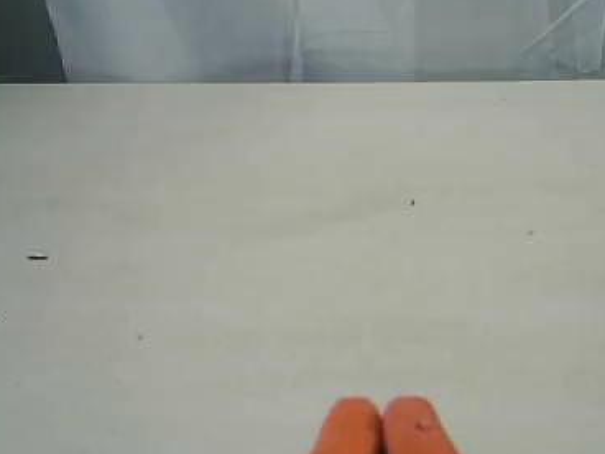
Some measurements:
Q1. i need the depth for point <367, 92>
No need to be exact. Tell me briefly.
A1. Somewhere near 66 cm.

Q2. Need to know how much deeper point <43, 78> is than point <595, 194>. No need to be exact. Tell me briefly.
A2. 30 cm farther.

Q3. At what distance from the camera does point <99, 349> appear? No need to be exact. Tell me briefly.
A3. Roughly 41 cm.

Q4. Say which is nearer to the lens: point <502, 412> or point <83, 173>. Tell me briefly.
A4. Point <502, 412>, by the look of it.

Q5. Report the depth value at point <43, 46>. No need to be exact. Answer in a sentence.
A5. Point <43, 46> sits about 78 cm away.

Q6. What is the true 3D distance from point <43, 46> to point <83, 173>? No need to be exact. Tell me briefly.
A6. Around 26 cm.

